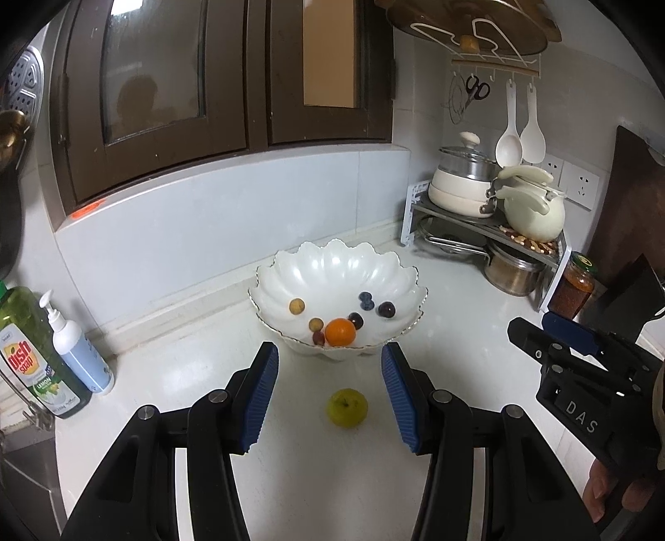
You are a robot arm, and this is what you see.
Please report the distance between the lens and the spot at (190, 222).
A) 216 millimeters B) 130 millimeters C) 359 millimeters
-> C) 359 millimeters
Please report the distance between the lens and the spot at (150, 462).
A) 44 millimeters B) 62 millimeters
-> A) 44 millimeters
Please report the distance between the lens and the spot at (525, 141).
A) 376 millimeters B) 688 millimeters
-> A) 376 millimeters
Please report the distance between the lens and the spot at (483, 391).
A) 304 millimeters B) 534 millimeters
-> A) 304 millimeters
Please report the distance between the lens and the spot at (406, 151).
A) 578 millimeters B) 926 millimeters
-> A) 578 millimeters
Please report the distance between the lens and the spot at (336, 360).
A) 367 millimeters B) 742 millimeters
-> A) 367 millimeters
